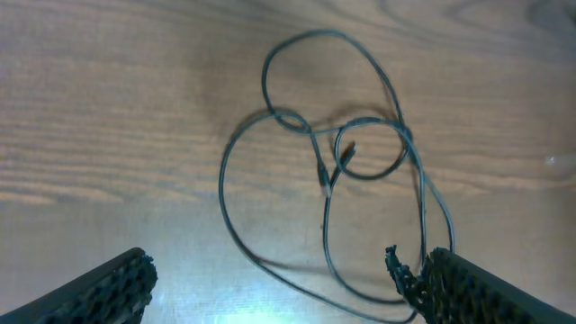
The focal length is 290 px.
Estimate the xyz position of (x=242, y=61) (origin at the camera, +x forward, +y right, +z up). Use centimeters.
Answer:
(32.9, -5.4, 11.3)

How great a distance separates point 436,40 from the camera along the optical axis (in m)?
0.387

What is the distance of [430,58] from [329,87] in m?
0.150

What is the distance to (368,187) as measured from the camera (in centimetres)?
35.2

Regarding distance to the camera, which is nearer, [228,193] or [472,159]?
[228,193]

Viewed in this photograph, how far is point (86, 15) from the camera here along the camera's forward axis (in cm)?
29.7

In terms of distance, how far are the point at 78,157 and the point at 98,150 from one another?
0.019m

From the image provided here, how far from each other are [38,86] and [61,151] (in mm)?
67

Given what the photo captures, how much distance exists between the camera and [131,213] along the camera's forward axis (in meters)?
0.294

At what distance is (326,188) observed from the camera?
334mm

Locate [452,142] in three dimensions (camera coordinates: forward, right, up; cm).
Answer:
(38.2, 21.3, 2.6)

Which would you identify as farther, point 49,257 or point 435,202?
point 435,202

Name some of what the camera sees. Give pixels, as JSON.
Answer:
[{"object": "cable", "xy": [313, 132]}]

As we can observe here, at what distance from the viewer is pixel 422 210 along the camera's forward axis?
1.196ft

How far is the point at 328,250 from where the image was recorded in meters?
0.336

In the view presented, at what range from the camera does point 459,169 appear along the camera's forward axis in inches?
15.05

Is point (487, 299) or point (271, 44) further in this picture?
point (271, 44)

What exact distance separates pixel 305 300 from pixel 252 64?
0.894 feet
